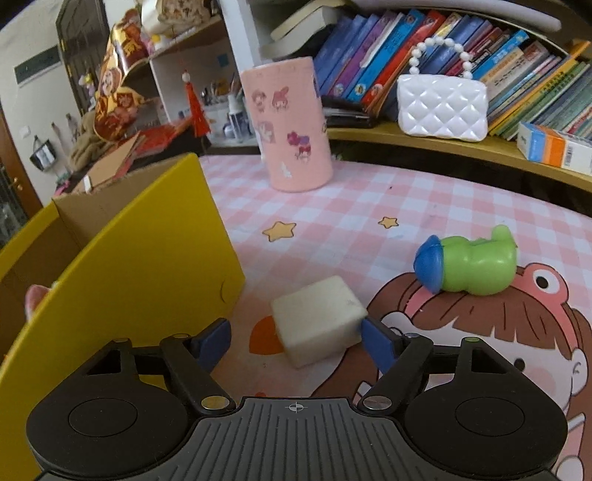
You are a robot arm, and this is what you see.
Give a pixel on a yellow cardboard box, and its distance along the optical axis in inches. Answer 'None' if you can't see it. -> (141, 259), 4.7 in
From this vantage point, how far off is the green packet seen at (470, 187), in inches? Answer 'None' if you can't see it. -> None
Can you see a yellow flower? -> no
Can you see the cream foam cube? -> yes
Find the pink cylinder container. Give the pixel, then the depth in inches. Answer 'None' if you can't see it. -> (287, 126), 11.1 in
